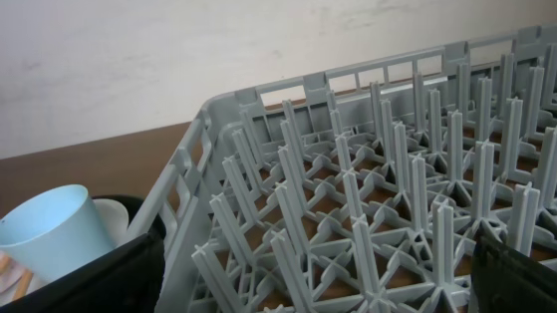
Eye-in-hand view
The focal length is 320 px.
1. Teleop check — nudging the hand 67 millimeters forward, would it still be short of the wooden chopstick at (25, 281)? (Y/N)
Y.
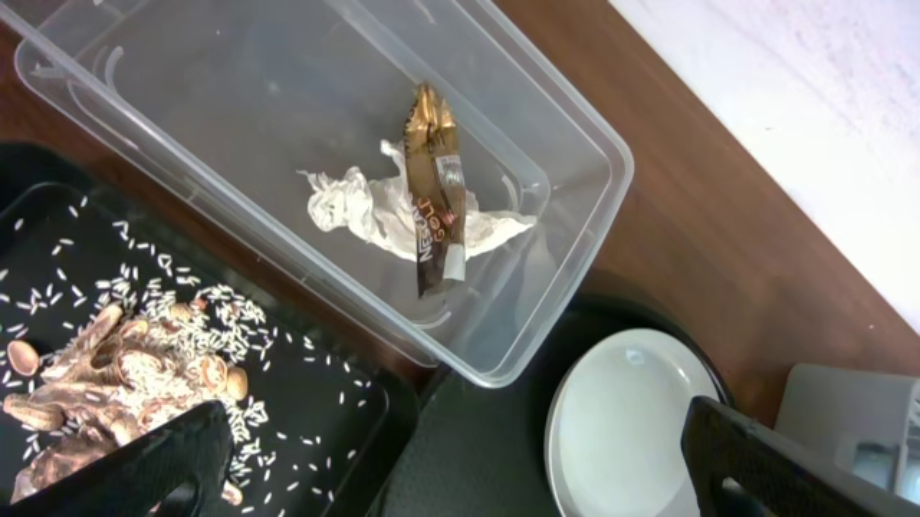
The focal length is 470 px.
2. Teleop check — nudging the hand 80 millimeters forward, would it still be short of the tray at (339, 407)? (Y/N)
Y.
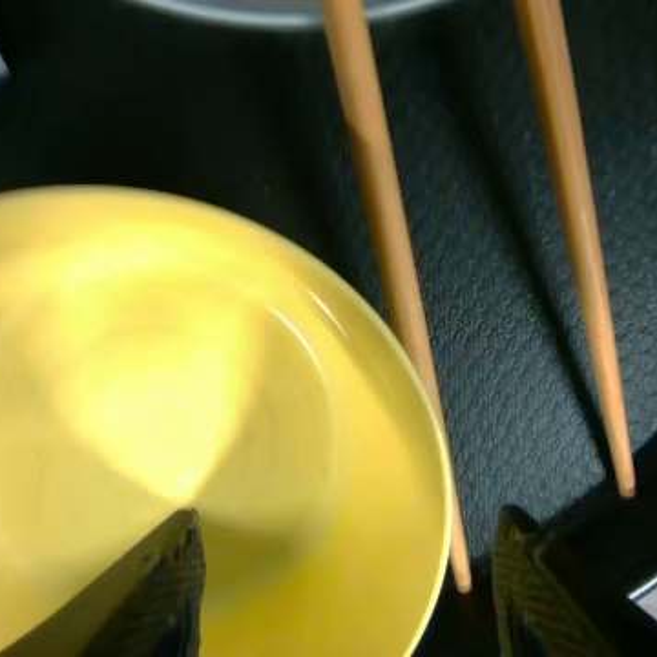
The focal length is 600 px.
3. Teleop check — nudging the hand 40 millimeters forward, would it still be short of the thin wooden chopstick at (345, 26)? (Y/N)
Y.
